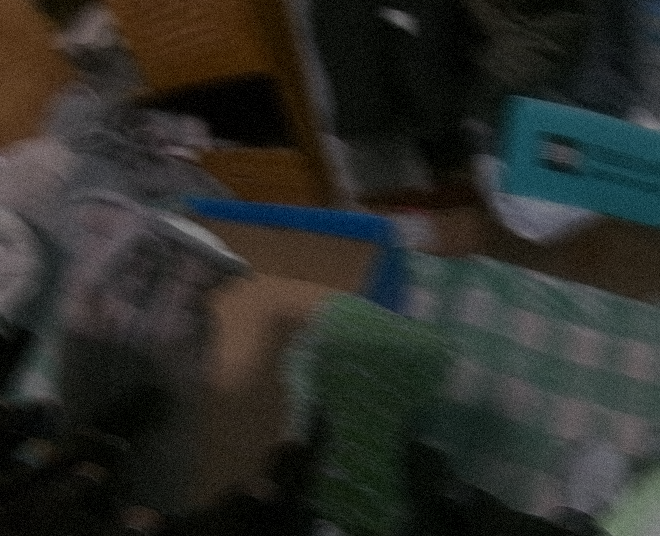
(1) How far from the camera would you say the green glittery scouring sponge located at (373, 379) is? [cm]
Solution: Approximately 11.7 centimeters.
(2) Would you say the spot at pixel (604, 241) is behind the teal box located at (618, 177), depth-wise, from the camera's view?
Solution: Yep.
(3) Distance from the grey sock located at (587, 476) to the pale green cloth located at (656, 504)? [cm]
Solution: That's roughly 6.5 centimeters.
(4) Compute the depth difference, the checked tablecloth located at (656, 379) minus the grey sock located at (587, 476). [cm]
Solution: The checked tablecloth located at (656, 379) is 5.0 centimeters farther back.
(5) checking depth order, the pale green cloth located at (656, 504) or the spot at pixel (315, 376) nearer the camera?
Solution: The spot at pixel (315, 376) is the nearer one.
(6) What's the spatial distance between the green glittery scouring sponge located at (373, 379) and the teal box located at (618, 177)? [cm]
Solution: Straight line: 48.3 centimeters.
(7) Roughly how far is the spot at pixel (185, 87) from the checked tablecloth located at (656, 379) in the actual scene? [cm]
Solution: Roughly 100.0 centimeters.
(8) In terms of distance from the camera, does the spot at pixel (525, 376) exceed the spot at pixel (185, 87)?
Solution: Nope.
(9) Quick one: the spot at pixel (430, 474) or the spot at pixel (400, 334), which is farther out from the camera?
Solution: My answer is the spot at pixel (400, 334).
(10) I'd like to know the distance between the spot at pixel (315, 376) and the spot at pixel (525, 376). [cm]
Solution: Straight line: 24.5 centimeters.
